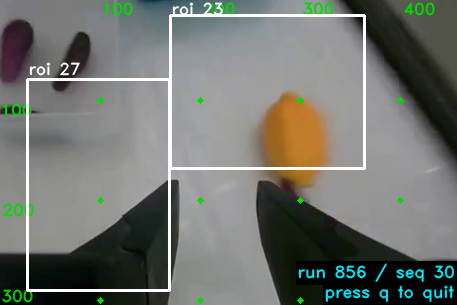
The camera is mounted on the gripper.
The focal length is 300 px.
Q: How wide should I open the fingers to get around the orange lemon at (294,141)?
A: 0.062m
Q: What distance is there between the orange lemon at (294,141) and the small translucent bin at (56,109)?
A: 0.208m
